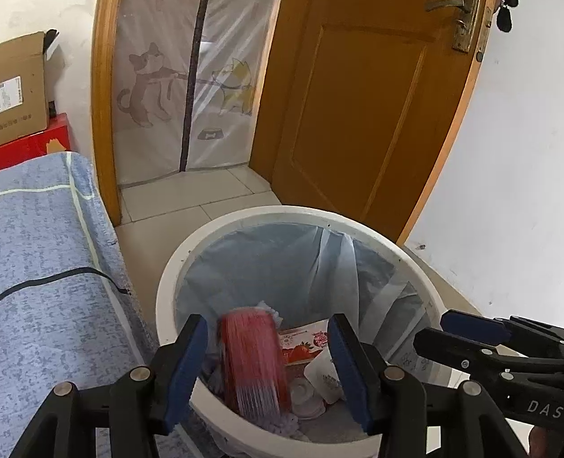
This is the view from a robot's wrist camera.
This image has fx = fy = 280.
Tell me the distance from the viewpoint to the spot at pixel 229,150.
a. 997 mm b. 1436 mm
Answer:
b. 1436 mm
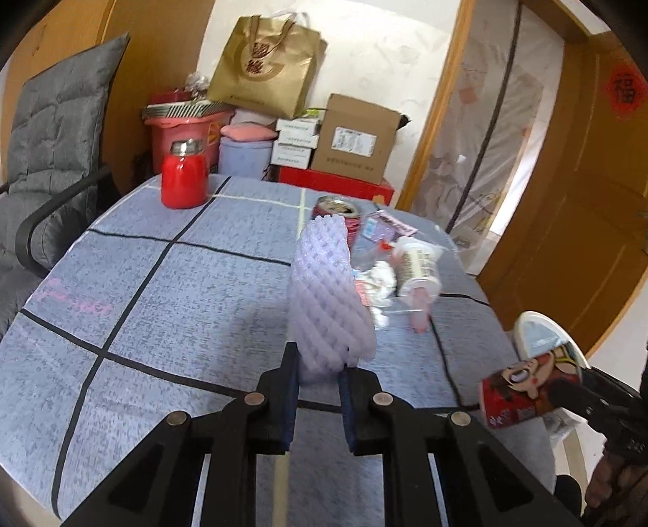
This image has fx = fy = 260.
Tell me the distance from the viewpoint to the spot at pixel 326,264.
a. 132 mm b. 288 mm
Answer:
a. 132 mm
